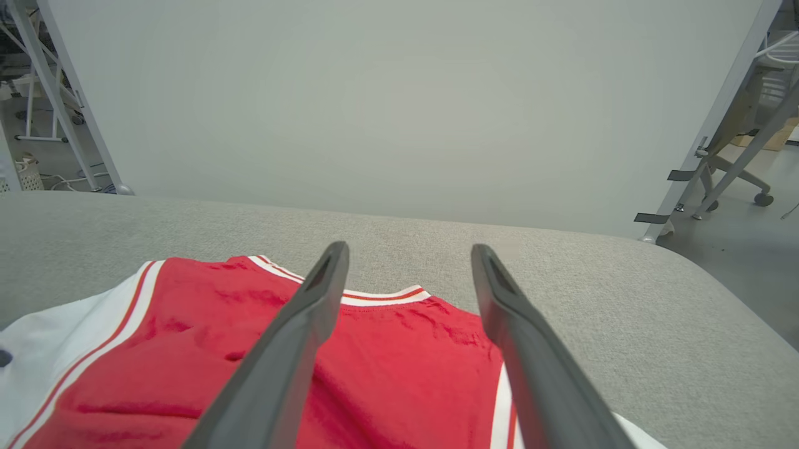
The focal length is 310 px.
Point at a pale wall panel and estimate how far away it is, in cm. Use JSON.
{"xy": [399, 106], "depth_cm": 54.2}
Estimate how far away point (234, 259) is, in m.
0.27
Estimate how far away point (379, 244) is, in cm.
33.9
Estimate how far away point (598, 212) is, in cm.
61.0
